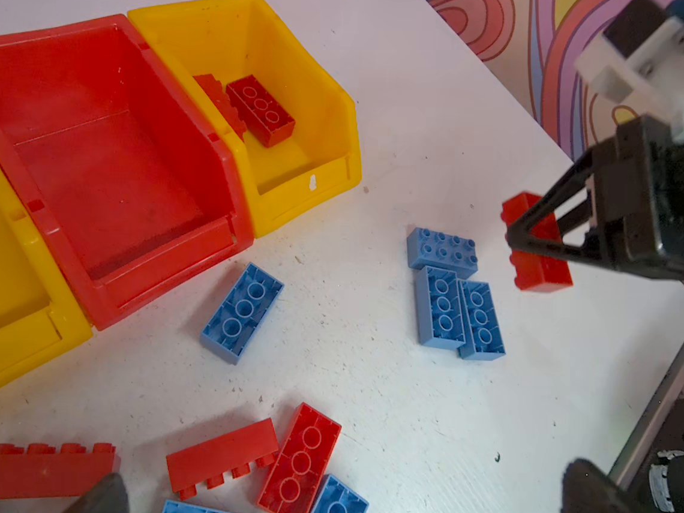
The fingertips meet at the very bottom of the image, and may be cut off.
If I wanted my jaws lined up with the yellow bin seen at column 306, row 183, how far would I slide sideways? Roughly 1.1 cm left for the yellow bin seen at column 306, row 183.
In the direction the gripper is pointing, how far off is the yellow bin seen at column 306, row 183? 26.5 cm ahead.
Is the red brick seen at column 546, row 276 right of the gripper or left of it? The answer is right.
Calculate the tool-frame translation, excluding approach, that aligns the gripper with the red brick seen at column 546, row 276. The sideways and vertical offset from the gripper's axis to the red brick seen at column 546, row 276 is 14.9 cm right and 3.6 cm down.
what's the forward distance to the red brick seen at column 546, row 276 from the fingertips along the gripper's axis Approx. 17.3 cm.
